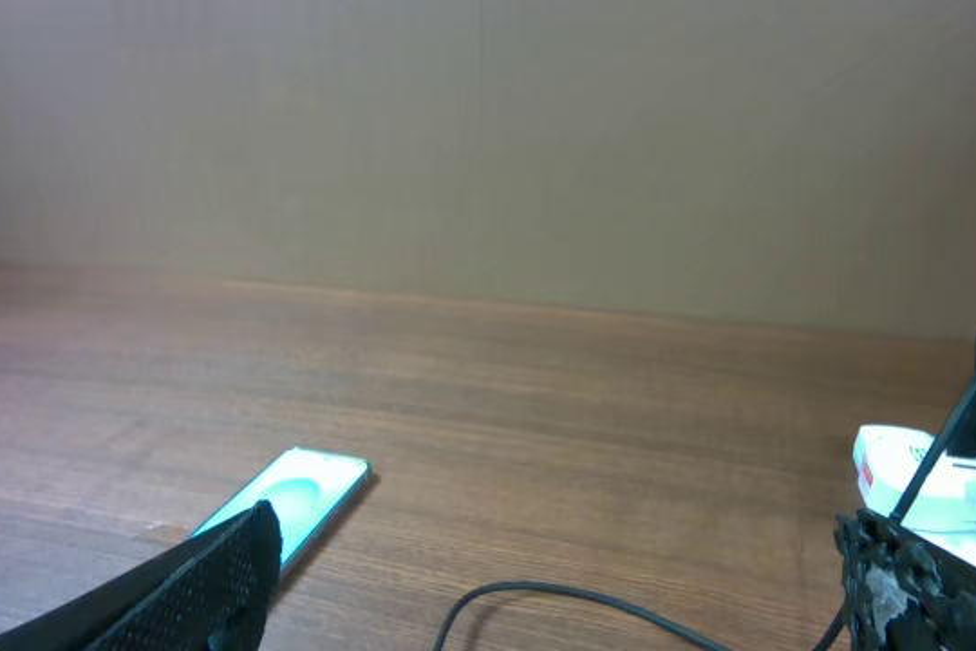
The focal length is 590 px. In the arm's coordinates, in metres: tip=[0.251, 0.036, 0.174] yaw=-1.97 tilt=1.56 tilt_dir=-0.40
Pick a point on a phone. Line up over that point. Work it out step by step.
Phone: pixel (309, 481)
Where the gripper would land: below the picture
Gap right in the picture ≈ -0.162 m
Gap up in the picture ≈ 0.222 m
Picture right, in the arm's axes = (cos(yaw), sin(yaw)) = (cos(-1.97), sin(-1.97)) = (-0.389, -0.921)
Picture up, in the arm's axes = (-sin(yaw), cos(yaw)) = (0.921, -0.389)
Move = gap right × picture right + gap up × picture up = -0.162 × (-0.389, -0.921) + 0.222 × (0.921, -0.389) = (0.267, 0.063) m
New position = tip + move = (0.251, 0.036) + (0.267, 0.063) = (0.518, 0.099) m
Distance to move = √(0.267² + 0.063²) = 0.274 m
Already lined up (within 0.02 m)? 0.274 ≥ 0.02, so no
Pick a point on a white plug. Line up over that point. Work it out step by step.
White plug: pixel (964, 500)
Where the gripper would land: below the picture
Gap right in the picture ≈ 0.209 m
Gap up in the picture ≈ 0.165 m
Picture right, in the arm's axes = (cos(yaw), sin(yaw)) = (cos(-1.97), sin(-1.97)) = (-0.389, -0.921)
Picture up, in the arm's axes = (-sin(yaw), cos(yaw)) = (0.921, -0.389)
Move = gap right × picture right + gap up × picture up = 0.209 × (-0.389, -0.921) + 0.165 × (0.921, -0.389) = (0.071, -0.257) m
New position = tip + move = (0.251, 0.036) + (0.071, -0.257) = (0.322, -0.221) m
Distance to move = √(0.071² + (-0.257)²) = 0.267 m
Already lined up (within 0.02 m)? 0.267 ≥ 0.02, so no
